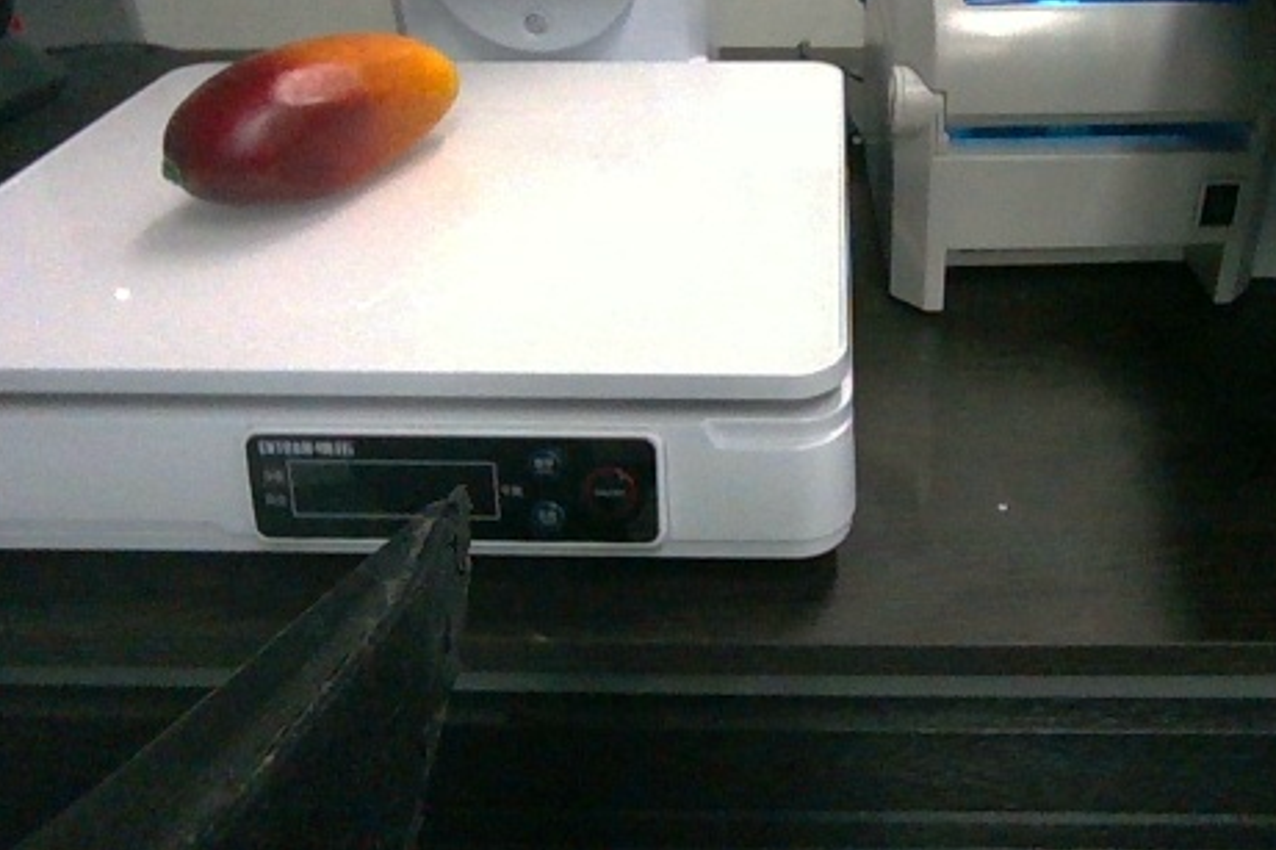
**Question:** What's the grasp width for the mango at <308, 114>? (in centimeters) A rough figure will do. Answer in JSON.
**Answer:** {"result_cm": 6}

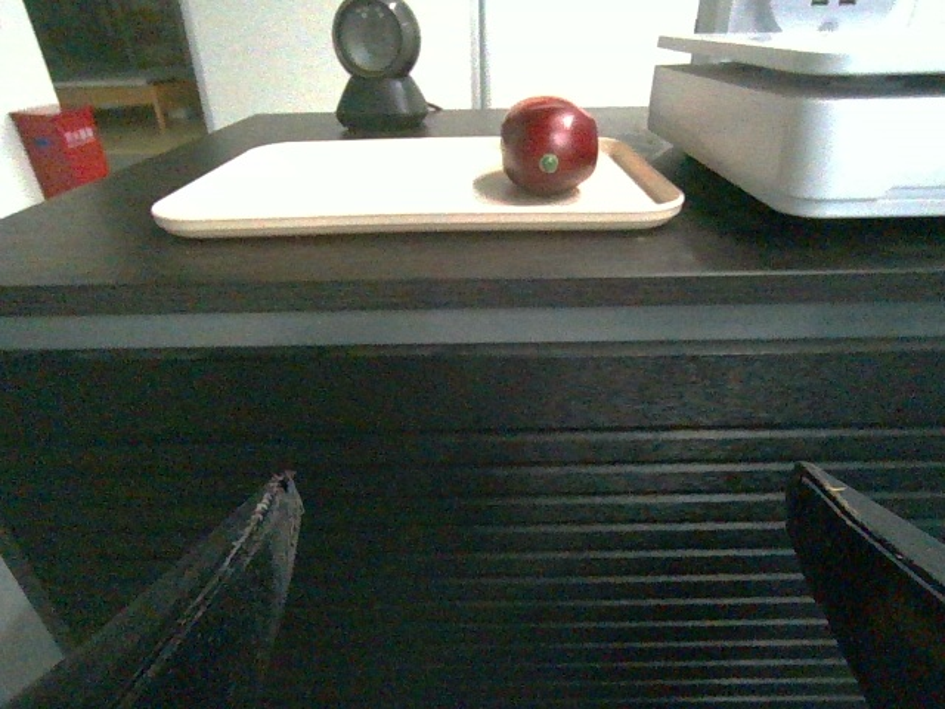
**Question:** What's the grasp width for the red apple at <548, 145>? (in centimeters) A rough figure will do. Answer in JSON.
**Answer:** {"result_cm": 6}

